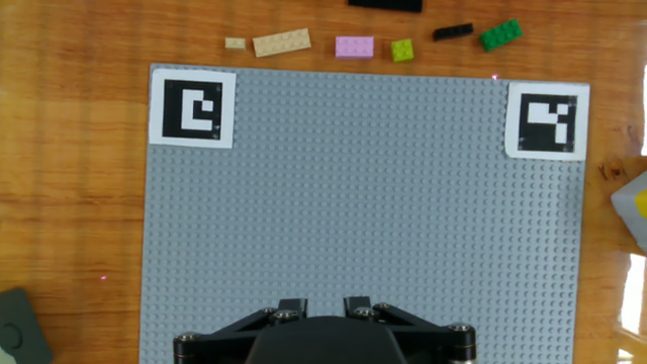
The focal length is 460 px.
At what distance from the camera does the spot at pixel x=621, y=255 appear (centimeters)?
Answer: Approx. 39.7 centimeters
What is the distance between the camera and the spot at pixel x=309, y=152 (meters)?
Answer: Approx. 0.389 meters
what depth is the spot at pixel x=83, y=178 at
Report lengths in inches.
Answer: Approx. 15.2 inches
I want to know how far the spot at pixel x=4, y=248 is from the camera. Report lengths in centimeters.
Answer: Approx. 38.4 centimeters
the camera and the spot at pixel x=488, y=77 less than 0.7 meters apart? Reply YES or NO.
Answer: YES
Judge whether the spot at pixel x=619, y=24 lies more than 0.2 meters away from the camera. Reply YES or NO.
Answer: YES
